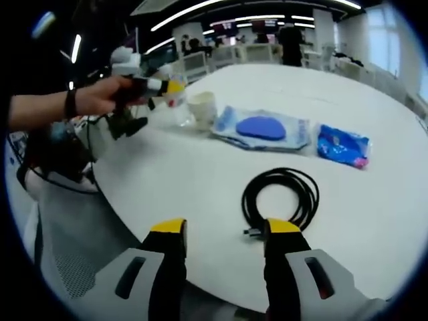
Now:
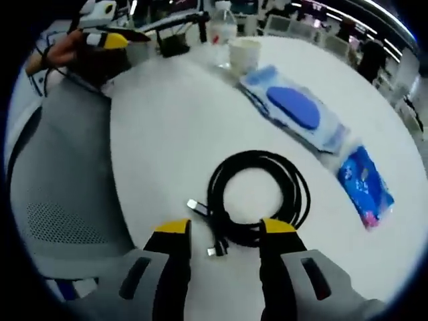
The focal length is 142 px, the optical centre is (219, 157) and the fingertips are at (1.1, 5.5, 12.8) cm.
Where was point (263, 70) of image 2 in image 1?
[224, 113]
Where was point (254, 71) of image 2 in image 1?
[217, 117]
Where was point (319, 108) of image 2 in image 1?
[278, 119]
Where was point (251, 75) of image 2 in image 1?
[217, 123]
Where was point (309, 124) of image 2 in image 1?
[279, 135]
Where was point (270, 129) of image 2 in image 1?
[256, 156]
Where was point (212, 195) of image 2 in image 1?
[251, 218]
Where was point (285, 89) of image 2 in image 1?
[247, 120]
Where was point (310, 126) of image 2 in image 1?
[280, 136]
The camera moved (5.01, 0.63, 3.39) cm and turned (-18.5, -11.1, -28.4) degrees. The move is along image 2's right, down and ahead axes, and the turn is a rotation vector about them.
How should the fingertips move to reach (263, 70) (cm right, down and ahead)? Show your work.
Same point in image 1: (224, 113)
Lens distortion: too large to triangulate
Depth ≈ 22.8 cm
Right of the camera ≈ 8.3 cm
Down from the camera ≈ -16.7 cm
Offset = (right, down, depth) − fingertips = (8.3, -16.7, 22.8) − (1.1, 5.5, 12.8) = (7.2, -22.2, 10.0) cm
Would closing now pinch that exact spot? no
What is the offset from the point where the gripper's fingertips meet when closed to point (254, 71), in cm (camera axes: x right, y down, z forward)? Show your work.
Same point in image 1: (217, 117)
Lens distortion: too large to triangulate
Depth ≈ 23.0 cm
Right of the camera ≈ 6.6 cm
Down from the camera ≈ -16.4 cm
Offset = (right, down, depth) − fingertips = (6.6, -16.4, 23.0) − (1.1, 5.5, 12.8) = (5.5, -21.9, 10.2) cm
Would closing now pinch that exact spot? no
